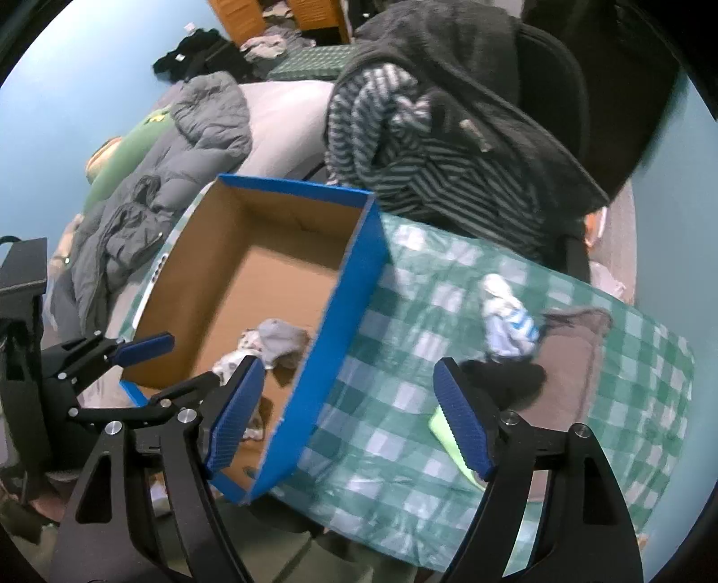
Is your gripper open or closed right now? My gripper is open.
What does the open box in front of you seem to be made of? Cardboard
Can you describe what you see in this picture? I see a cluttered room with a blue-edged open box and some rumpled fabric items on a green and white checked surface, a chair draped with clothes behind it, and black gripper parts with blue pads in the foreground.
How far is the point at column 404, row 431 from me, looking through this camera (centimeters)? 26.2 centimeters
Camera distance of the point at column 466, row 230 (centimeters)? 50.5 centimeters
